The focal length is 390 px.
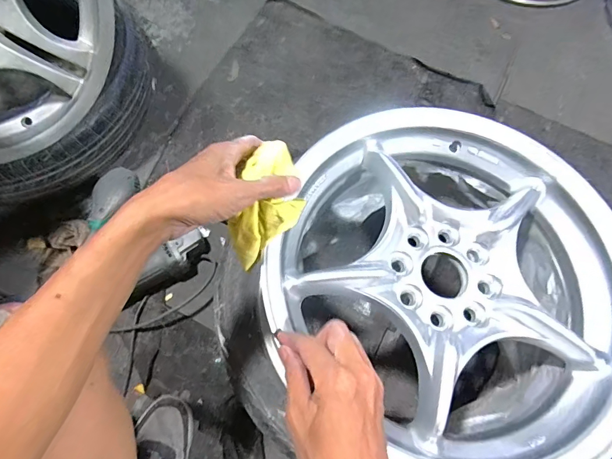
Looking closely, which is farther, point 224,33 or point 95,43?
point 224,33

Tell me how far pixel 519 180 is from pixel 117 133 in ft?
2.19

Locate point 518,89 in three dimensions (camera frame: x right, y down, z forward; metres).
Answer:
(0.474, -0.315, 0.941)

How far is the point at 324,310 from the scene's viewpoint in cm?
74.6

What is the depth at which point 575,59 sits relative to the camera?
3.183ft

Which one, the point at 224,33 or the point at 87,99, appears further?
the point at 224,33

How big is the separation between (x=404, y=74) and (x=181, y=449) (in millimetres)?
887

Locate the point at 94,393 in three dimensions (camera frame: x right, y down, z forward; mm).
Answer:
(-177, 137, 312)

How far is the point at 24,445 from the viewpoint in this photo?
24.1cm

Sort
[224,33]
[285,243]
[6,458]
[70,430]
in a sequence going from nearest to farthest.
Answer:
[6,458] < [70,430] < [285,243] < [224,33]

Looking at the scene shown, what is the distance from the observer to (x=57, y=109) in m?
0.61

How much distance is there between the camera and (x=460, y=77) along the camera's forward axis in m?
0.94

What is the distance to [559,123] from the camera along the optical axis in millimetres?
927

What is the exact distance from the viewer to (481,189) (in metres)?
0.56

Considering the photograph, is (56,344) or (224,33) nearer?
(56,344)

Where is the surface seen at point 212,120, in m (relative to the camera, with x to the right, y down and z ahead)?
(-0.211, -0.243, 0.860)

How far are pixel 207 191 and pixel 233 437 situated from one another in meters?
0.51

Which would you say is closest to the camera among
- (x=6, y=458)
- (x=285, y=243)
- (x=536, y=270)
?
(x=6, y=458)

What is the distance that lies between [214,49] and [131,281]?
2.522ft

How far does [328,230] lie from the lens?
2.060 feet

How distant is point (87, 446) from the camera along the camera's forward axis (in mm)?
312

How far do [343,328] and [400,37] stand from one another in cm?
84.4

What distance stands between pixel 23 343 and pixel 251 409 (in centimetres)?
36.7
